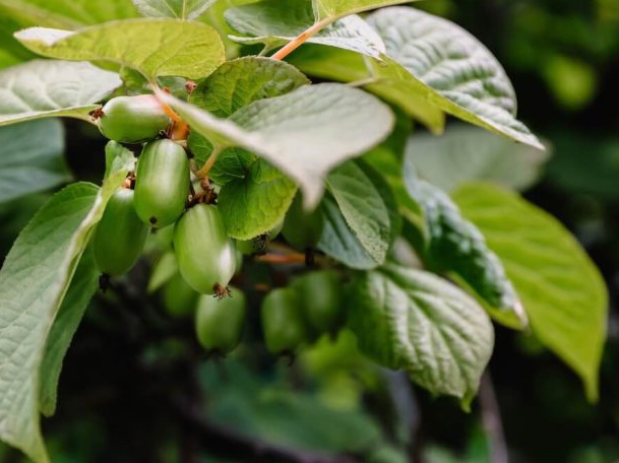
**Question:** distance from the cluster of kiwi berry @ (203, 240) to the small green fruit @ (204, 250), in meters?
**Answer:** 0.003 meters

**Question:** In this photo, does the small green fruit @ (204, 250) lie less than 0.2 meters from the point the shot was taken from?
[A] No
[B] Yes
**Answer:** A

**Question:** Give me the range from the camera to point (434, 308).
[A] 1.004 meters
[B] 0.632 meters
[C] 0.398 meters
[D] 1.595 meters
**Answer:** C

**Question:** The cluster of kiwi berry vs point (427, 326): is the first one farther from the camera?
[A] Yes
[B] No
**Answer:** B

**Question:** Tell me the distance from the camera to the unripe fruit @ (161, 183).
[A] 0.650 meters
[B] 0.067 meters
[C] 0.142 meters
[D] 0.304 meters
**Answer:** D

